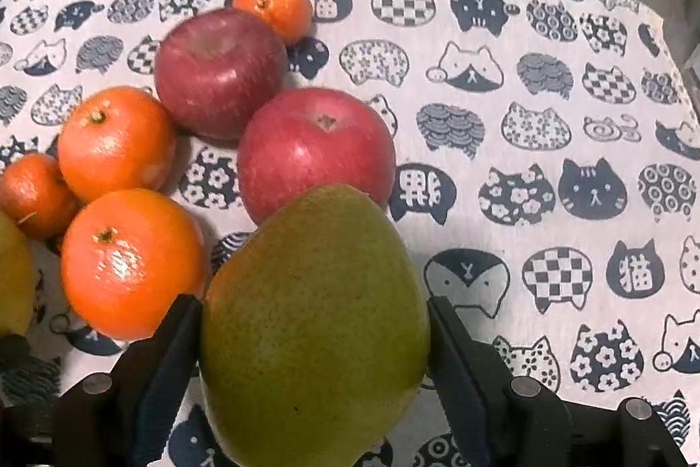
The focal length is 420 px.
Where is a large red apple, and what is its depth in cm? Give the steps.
Location: (307, 138)
Edges: (237, 161), (392, 141)
Apparent span = √((392 - 237)² + (161 - 141)²) = 156 px
Actual span ≈ 6.4 cm
Distance = focal length · actual span / apparent span = 420 · 6.4 / 156 = 17.2 cm
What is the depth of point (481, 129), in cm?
21.9
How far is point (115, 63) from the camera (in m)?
0.256
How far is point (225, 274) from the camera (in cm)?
10.5
